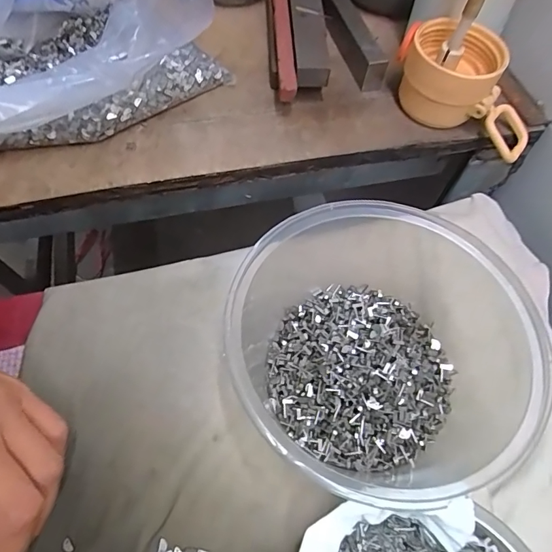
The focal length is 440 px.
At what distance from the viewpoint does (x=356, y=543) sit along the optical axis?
8.09 inches

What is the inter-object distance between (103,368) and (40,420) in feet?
0.169

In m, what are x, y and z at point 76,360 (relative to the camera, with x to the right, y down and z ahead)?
(-0.116, 0.049, 0.254)

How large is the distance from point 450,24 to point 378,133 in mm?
87

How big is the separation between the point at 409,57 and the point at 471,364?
0.694ft

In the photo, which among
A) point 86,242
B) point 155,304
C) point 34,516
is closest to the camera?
point 34,516

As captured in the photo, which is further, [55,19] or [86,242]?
[86,242]

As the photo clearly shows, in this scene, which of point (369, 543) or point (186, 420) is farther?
point (186, 420)

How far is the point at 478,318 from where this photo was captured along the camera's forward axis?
0.749ft

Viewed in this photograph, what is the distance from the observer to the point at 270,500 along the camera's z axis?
22.0 centimetres

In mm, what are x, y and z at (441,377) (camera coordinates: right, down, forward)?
(92, 56, 244)

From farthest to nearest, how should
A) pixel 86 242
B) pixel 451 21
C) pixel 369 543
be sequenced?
1. pixel 86 242
2. pixel 451 21
3. pixel 369 543

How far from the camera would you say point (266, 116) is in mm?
323

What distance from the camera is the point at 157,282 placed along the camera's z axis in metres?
0.286

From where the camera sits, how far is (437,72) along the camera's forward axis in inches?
11.20

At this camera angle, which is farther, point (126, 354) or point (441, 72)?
point (441, 72)

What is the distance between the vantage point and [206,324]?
26.5cm

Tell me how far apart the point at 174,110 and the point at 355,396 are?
23.6 centimetres

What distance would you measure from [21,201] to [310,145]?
0.640ft

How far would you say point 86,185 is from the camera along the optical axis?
0.283 m

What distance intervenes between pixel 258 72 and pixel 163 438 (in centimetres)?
27.5

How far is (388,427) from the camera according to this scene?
22.7 centimetres

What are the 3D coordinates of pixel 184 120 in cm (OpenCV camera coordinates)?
(-6.7, -11.4, 31.8)
